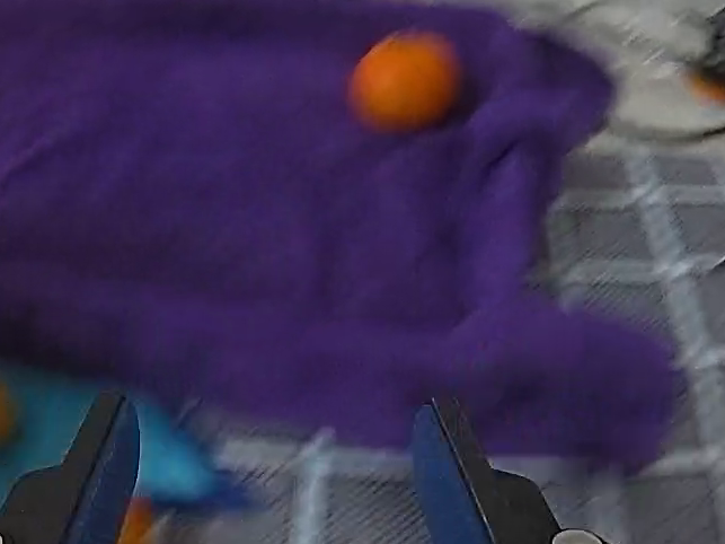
If you set the purple towel located at 156,198 next to the small orange located at 406,86 on a table, which would be smaller?
Answer: The small orange.
Looking at the picture, is the small orange located at 406,86 down or up from the purple towel located at 156,198? Just say which.
Answer: Up.
In the picture, is the small orange located at 406,86 further left or further right than the purple towel located at 156,198?
Answer: Right.
